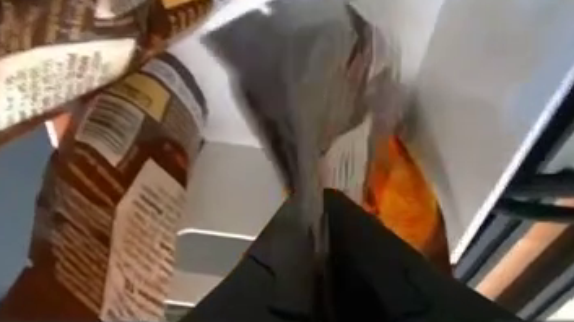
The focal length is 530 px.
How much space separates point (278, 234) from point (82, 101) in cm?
11.6

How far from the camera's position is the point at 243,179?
243mm

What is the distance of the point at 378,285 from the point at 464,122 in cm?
11.5

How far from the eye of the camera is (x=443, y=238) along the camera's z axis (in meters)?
0.170

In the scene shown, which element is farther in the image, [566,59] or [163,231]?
[163,231]

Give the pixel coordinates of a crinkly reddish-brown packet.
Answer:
(319, 101)

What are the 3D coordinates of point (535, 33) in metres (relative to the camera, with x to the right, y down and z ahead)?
(0.061, -0.031, 0.128)

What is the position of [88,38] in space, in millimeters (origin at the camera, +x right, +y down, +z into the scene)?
(-51, -32, 133)

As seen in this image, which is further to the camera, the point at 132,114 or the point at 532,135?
the point at 132,114

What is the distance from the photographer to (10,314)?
0.133m

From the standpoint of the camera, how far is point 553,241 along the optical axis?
11.76 inches

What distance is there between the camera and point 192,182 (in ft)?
0.771

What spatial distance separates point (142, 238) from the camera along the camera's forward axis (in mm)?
181

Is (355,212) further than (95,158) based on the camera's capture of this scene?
No

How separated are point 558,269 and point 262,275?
281 mm

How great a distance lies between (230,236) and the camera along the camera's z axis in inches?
9.04

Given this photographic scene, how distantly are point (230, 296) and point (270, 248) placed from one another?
14mm

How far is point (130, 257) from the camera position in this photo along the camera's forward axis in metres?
0.174
